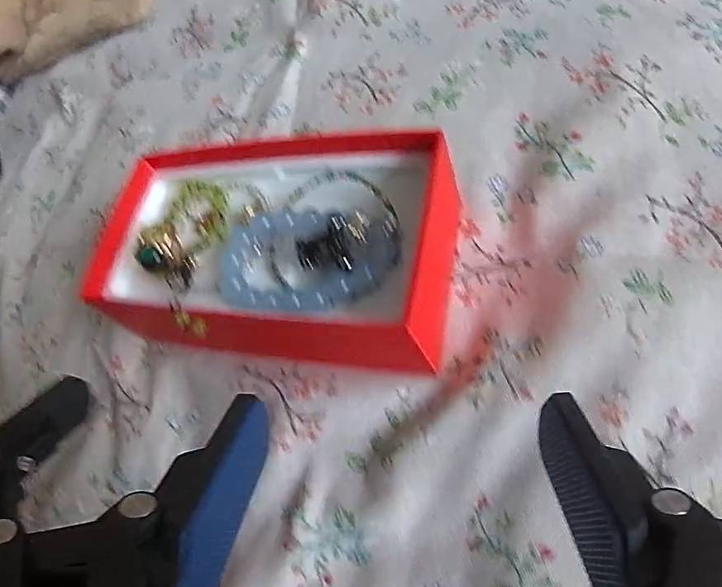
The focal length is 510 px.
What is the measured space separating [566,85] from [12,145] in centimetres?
72.5

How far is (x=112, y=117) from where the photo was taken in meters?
0.421

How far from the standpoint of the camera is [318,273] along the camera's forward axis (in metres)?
0.218

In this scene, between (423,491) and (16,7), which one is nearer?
(423,491)

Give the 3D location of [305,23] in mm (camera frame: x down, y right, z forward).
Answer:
(-208, -47, 353)

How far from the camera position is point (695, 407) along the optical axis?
0.168 meters

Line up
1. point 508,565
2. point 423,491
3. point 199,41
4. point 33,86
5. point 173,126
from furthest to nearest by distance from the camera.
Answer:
point 33,86, point 199,41, point 173,126, point 423,491, point 508,565

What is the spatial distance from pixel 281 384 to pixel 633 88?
0.805ft

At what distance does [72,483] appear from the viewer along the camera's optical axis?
25.7 cm

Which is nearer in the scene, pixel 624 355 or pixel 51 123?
pixel 624 355

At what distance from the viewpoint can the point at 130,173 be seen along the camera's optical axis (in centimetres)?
36.0

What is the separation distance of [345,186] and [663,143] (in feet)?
0.544

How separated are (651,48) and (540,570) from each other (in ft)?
0.934

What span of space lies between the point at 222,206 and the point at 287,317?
9.5cm

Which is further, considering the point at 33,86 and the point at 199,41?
the point at 33,86

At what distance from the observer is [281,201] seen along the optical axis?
24.7 centimetres

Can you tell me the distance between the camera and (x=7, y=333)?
1.162 ft

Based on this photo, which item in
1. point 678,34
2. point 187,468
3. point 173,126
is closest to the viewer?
point 187,468

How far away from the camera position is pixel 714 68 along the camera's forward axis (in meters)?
0.221

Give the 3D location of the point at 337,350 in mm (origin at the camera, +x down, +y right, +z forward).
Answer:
(24, -10, 211)

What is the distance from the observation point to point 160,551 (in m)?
0.072

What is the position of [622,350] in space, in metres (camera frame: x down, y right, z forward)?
(0.024, 0.106, 0.187)

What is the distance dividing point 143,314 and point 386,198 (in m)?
0.132
